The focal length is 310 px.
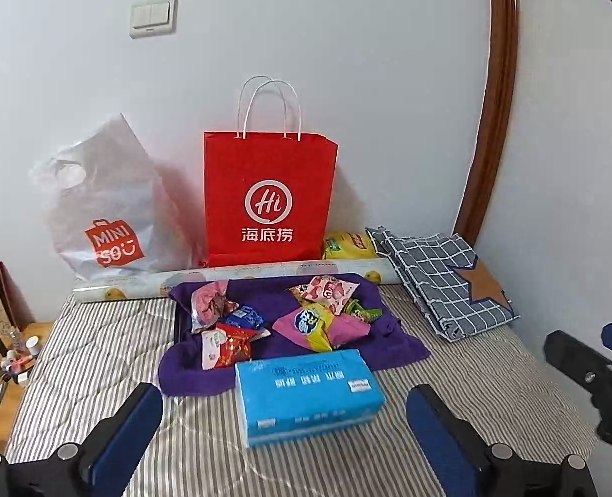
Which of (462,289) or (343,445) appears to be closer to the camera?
(343,445)

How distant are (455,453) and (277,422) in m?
0.239

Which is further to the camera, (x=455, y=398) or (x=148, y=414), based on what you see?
(x=455, y=398)

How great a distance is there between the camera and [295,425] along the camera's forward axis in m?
0.276

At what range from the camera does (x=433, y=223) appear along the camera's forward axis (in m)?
0.814

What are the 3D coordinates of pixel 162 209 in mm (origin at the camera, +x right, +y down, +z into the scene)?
(-244, -74, 490)

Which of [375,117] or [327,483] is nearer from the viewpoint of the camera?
[327,483]

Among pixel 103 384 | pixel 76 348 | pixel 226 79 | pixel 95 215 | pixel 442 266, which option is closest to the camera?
pixel 103 384

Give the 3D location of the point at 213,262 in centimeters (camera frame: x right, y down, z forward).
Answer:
(-17.9, 2.5, 57.9)

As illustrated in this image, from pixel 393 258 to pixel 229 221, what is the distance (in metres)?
0.345

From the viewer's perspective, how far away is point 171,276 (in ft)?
1.630

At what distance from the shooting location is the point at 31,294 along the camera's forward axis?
0.569 meters

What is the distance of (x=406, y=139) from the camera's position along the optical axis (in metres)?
0.676

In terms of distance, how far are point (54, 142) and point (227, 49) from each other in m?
0.394

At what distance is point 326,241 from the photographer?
0.669 metres

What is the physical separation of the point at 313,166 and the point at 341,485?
1.583 feet

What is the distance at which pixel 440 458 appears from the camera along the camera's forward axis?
0.240 ft

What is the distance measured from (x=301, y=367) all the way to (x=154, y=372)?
0.675 feet

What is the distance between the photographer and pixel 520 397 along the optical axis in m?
0.374

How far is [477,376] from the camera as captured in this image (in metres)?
0.416

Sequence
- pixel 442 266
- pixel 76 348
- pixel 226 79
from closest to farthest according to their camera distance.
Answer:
pixel 76 348 < pixel 226 79 < pixel 442 266

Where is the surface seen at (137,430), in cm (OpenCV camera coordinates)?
(-5.4, 5.6, 7.4)

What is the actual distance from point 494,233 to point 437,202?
0.180 meters
